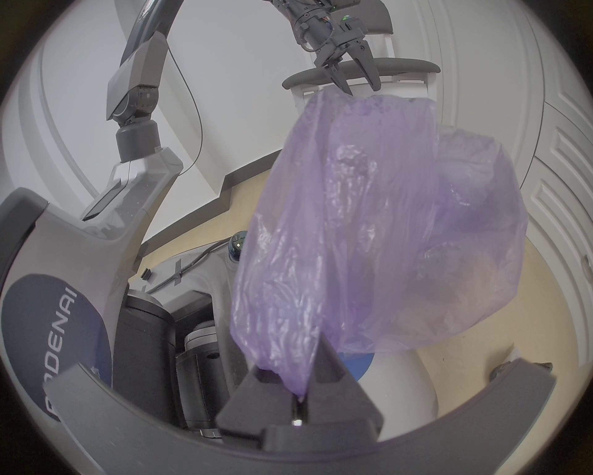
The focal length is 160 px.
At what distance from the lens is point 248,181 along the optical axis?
38.69 inches

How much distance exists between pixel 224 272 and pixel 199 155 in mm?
794

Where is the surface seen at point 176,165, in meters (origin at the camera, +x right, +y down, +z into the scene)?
(-0.235, -0.142, 0.250)

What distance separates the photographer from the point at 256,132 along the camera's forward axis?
0.826 m

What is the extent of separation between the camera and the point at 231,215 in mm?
793

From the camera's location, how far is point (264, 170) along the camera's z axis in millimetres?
1000

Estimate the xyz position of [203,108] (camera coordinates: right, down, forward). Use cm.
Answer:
(-51.3, -71.5, 65.2)

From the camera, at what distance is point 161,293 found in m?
0.230

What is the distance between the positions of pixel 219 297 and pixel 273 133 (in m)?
0.972

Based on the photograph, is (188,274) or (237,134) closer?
(188,274)

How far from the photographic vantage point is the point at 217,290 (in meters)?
0.193

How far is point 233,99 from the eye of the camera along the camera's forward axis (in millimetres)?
667

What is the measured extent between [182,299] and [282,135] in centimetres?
98.0

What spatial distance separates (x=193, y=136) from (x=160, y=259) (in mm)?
733

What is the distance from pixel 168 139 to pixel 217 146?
33.5cm

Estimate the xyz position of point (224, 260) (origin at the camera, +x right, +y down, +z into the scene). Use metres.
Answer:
(-0.105, 0.032, 0.218)

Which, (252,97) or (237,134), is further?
(237,134)

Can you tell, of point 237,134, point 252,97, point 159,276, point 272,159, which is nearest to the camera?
point 159,276

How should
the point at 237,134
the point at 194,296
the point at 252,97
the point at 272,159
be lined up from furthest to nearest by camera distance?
the point at 272,159 > the point at 237,134 > the point at 252,97 > the point at 194,296

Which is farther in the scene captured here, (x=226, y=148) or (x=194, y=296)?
(x=226, y=148)

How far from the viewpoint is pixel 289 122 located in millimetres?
829

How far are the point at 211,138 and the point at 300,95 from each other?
724mm

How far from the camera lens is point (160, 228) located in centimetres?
78.8
